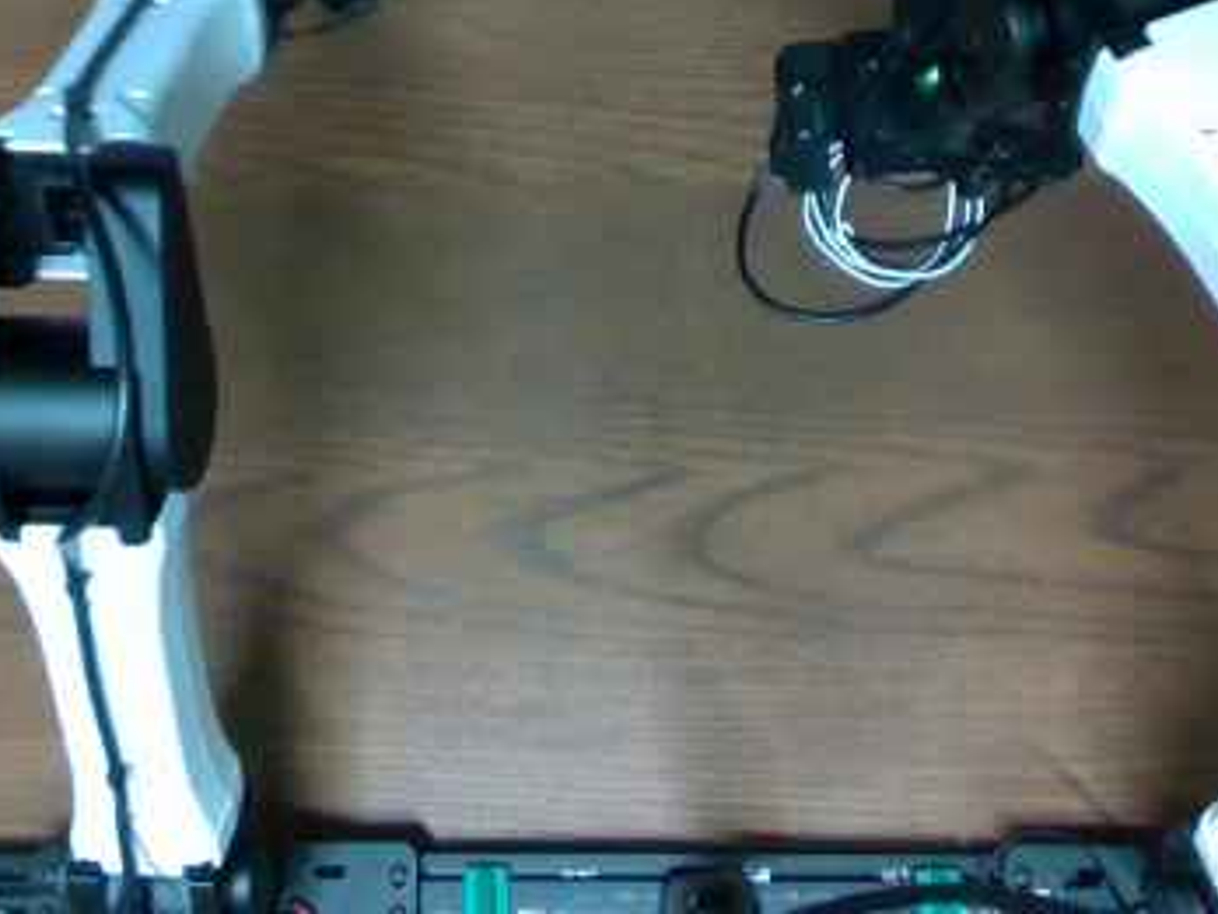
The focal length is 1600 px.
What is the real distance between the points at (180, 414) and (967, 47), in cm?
33.8
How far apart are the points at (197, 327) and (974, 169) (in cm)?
35.0
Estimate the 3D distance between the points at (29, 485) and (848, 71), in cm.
38.1
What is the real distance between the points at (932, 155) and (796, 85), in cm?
6.8
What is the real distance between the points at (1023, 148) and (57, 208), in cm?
41.5
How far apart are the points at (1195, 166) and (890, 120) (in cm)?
21.4
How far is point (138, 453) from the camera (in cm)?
54.8
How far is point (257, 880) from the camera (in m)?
0.72
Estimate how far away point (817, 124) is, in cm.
72.0
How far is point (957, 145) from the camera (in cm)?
69.1
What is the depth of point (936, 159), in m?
0.71
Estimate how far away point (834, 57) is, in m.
0.72
